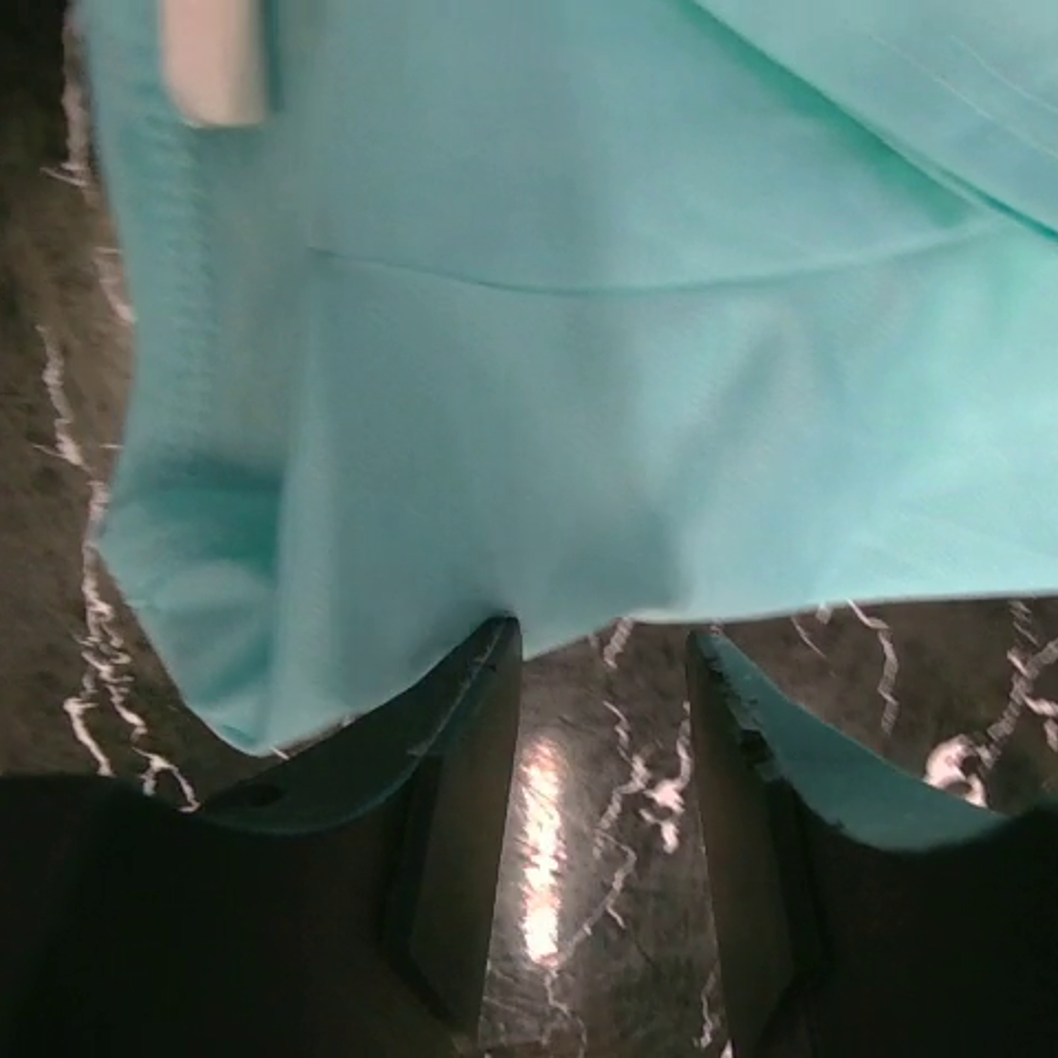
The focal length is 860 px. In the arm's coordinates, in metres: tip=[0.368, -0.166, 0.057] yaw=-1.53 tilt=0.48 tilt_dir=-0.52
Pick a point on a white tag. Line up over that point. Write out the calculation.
White tag: pixel (210, 38)
Where the gripper would land: (574, 585)
Gap right in the picture ≈ -0.050 m
Gap up in the picture ≈ 0.092 m
Picture right, in the arm's axes = (cos(yaw), sin(yaw)) = (cos(-1.53), sin(-1.53)) = (0.041, -0.999)
Picture up, in the arm's axes = (-sin(yaw), cos(yaw)) = (0.999, 0.041)
Move = gap right · picture right + gap up · picture up = -0.050 · (0.041, -0.999) + 0.092 · (0.999, 0.041) = (0.090, 0.054) m
Goal = tip + move = (0.368, -0.166) + (0.090, 0.054) = (0.458, -0.112) m
Length of the move = √(0.090² + 0.054²) = 0.105 m
Lined up before the move (within 0.02 m)? 0.105 ≥ 0.02, so no
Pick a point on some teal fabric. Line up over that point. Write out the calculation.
Teal fabric: pixel (578, 314)
Where the gripper would land: (574, 585)
Gap right in the picture ≈ 0.002 m
Gap up in the picture ≈ 0.052 m
Picture right, in the arm's axes = (cos(yaw), sin(yaw)) = (cos(-1.53), sin(-1.53)) = (0.041, -0.999)
Picture up, in the arm's axes = (-sin(yaw), cos(yaw)) = (0.999, 0.041)
Move = gap right · picture right + gap up · picture up = 0.002 · (0.041, -0.999) + 0.052 · (0.999, 0.041) = (0.052, 0.000) m
Goal = tip + move = (0.368, -0.166) + (0.052, 0.000) = (0.420, -0.166) m
Length of the move = √(0.052² + 0.000²) = 0.052 m
Lined up before the move (within 0.02 m)? 0.052 ≥ 0.02, so no
